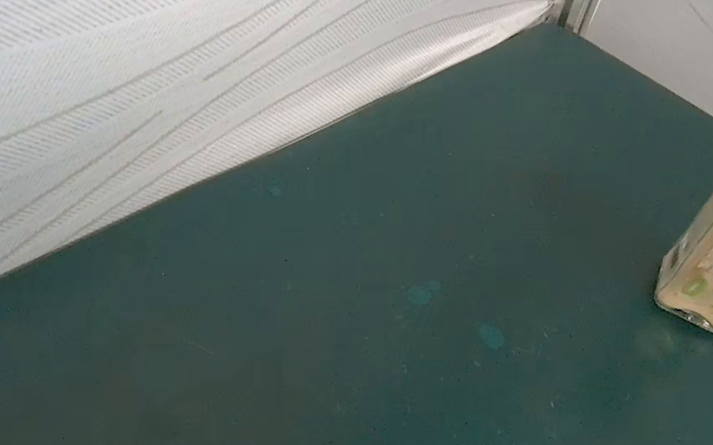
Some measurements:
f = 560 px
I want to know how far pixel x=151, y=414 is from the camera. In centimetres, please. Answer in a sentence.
Pixel x=151, y=414 is at a depth of 24.6 cm.

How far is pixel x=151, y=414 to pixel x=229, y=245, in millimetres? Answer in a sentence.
The distance of pixel x=151, y=414 from pixel x=229, y=245 is about 99 mm.

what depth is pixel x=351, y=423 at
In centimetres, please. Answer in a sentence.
From where the picture was taken, pixel x=351, y=423 is about 25.1 cm away.

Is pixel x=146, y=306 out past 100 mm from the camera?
Yes

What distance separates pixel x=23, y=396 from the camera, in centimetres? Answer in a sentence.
Pixel x=23, y=396 sits 24.7 cm from the camera.

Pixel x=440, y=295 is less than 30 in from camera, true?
Yes

